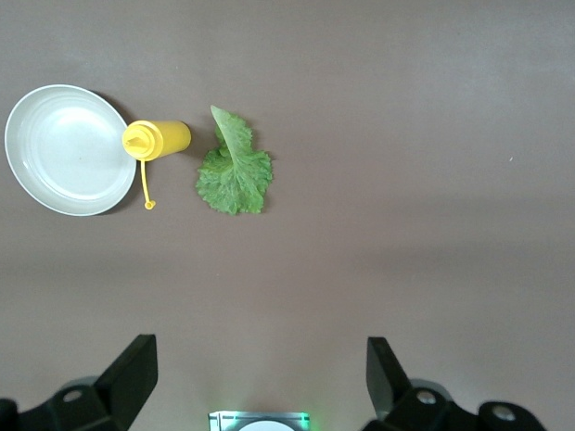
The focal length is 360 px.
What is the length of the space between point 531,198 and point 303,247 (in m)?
0.380

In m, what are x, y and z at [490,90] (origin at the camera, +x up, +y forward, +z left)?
(0.188, 0.533, -0.304)

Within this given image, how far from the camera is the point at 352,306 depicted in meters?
0.632

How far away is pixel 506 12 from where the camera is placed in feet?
1.659

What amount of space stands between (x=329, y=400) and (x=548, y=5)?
29.06 inches

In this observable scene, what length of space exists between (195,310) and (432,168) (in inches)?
18.46

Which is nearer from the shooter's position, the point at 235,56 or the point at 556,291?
the point at 235,56

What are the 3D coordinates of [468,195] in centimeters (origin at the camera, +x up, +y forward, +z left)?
(3.3, 57.6, -29.3)

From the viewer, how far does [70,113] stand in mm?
545

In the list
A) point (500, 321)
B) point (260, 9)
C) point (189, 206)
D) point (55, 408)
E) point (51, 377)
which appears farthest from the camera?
point (51, 377)

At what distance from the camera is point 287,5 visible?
0.507 meters

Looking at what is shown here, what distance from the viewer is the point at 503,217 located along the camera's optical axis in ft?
1.919

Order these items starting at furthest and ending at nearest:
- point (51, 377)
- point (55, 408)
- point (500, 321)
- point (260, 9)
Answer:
point (51, 377) > point (500, 321) > point (260, 9) > point (55, 408)

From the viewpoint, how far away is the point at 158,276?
623mm

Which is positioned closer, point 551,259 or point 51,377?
point 551,259

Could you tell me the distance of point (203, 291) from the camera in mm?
629

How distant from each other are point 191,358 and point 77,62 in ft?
1.737

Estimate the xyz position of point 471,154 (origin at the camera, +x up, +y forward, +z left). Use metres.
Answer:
(0.096, 0.559, -0.289)

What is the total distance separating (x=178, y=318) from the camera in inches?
25.34

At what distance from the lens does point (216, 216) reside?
0.593 meters

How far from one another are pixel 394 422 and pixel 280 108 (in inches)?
19.83

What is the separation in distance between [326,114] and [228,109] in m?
0.150

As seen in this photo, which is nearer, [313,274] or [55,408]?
[55,408]
